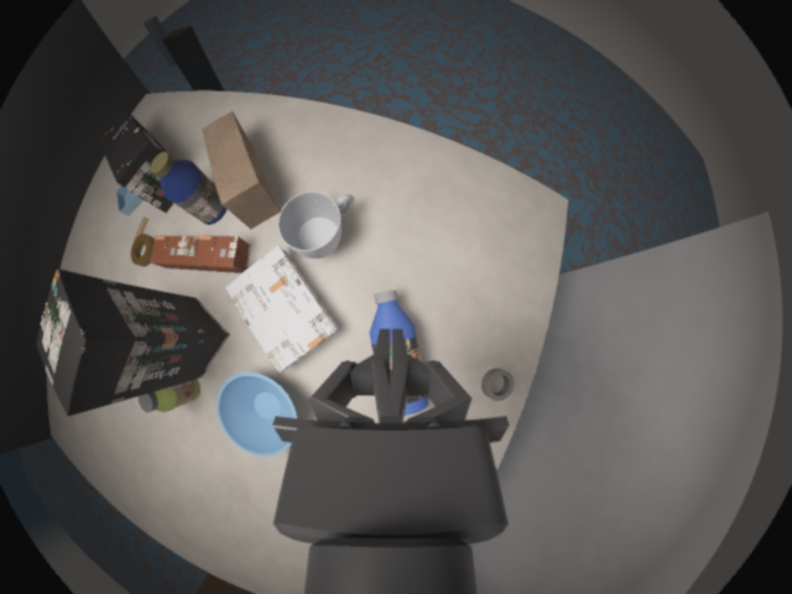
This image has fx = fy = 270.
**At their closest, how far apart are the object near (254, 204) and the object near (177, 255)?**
0.025 metres

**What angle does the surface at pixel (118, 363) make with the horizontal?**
90°

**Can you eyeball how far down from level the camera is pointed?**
82°

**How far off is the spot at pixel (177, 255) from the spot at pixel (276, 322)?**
0.194 metres

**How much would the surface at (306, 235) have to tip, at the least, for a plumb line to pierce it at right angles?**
1°

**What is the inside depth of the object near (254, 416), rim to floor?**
0.051 metres

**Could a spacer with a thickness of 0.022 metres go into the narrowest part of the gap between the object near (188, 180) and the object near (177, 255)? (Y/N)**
Y

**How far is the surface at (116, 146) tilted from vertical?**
90°

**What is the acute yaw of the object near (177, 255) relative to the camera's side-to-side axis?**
4°

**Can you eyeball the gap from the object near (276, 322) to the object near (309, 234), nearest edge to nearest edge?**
0.012 metres

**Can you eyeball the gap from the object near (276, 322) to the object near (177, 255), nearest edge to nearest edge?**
0.012 metres

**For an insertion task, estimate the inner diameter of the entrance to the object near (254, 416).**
0.110 metres

